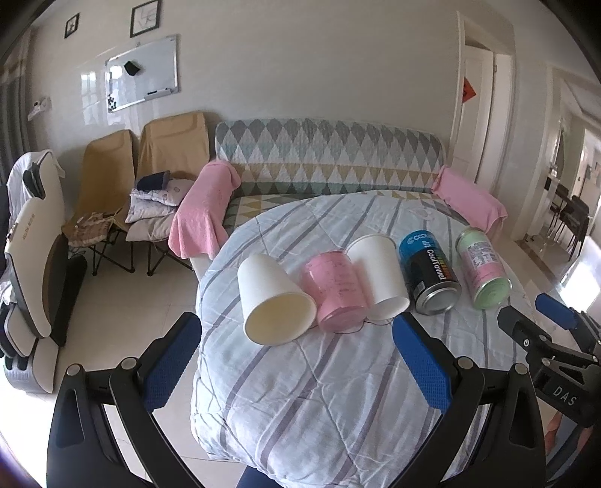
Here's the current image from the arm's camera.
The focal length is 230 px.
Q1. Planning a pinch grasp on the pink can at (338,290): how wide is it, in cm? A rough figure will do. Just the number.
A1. 5

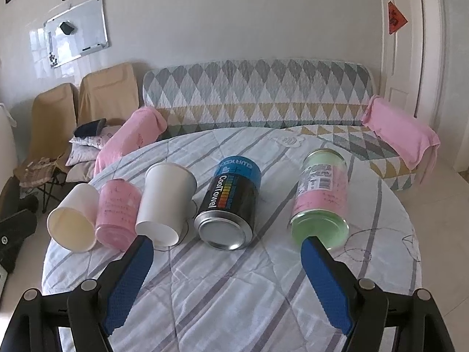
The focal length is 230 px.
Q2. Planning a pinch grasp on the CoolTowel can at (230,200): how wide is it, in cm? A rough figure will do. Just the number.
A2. 6

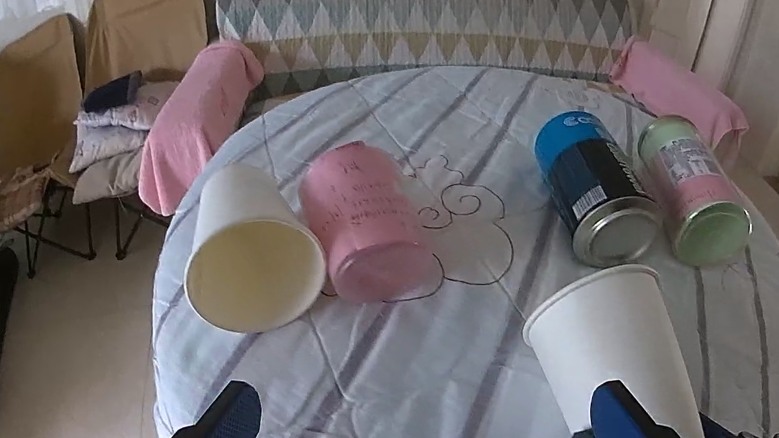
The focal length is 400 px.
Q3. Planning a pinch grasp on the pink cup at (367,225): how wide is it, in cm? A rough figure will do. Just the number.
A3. 5

